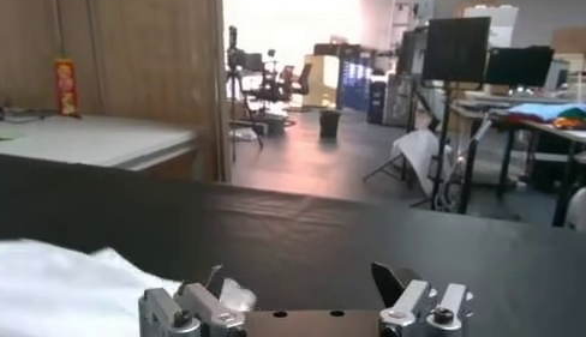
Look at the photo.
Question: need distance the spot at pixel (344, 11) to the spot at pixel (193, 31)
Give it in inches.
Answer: roughly 224.2 inches

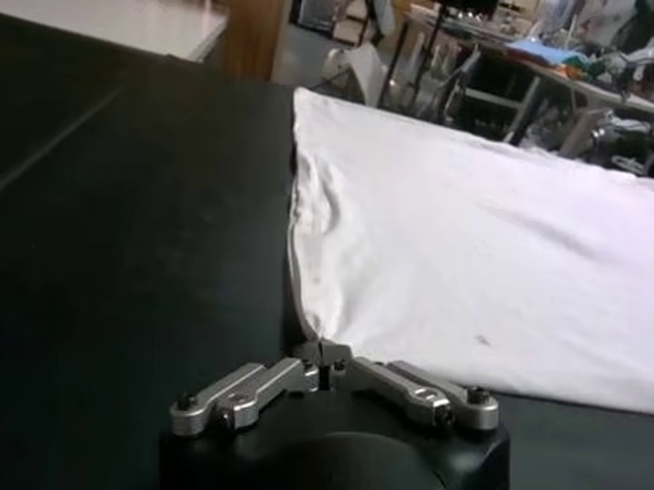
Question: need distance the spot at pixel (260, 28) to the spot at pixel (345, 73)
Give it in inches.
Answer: roughly 111.0 inches

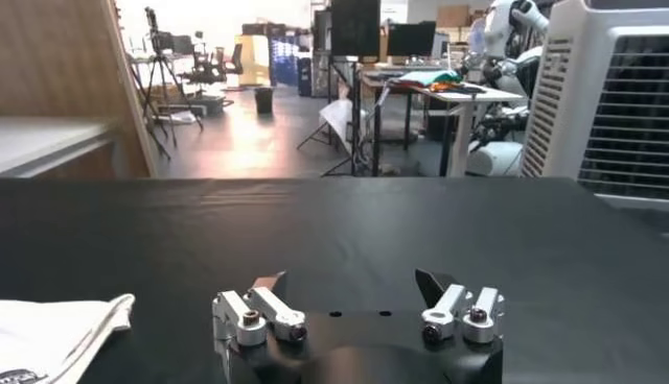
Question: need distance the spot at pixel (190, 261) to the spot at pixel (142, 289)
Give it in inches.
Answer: roughly 2.3 inches

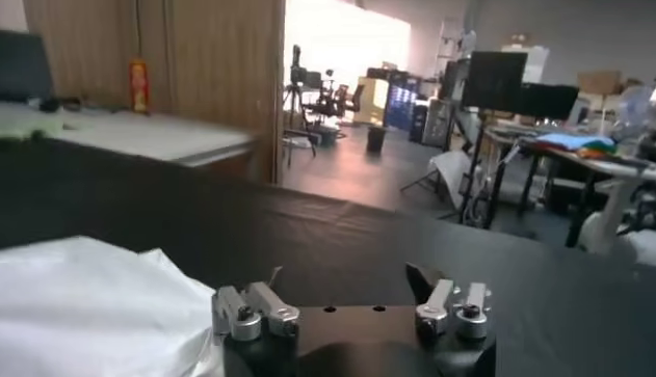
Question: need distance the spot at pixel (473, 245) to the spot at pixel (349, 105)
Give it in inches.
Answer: roughly 236.5 inches

